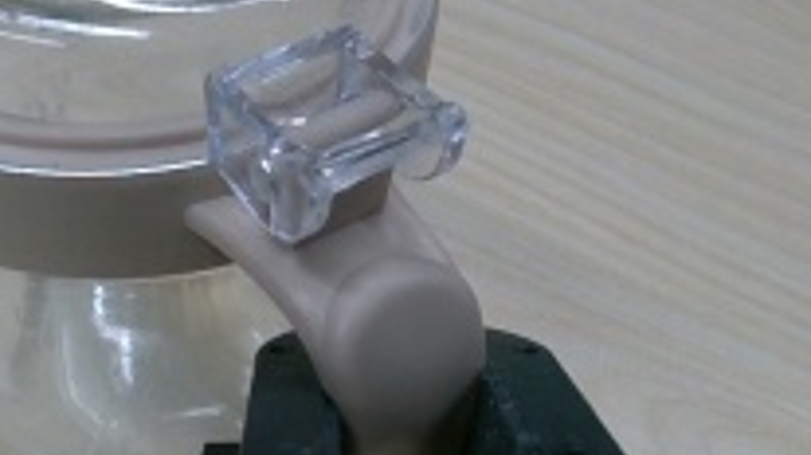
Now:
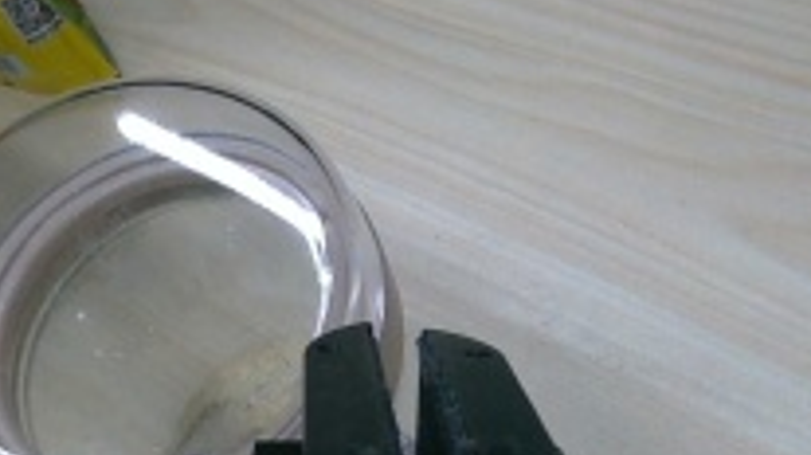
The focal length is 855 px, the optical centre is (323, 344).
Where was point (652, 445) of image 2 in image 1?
out of view
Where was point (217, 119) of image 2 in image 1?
out of view
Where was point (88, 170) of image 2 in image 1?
out of view
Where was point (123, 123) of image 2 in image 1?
out of view
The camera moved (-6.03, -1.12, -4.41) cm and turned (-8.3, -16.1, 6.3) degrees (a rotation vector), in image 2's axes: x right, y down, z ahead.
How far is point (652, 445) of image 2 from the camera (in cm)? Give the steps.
In image 1: out of view, so can't triangulate
Depth ≈ 20.9 cm
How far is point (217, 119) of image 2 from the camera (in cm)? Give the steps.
In image 1: out of view, so can't triangulate
Depth ≈ 14.2 cm
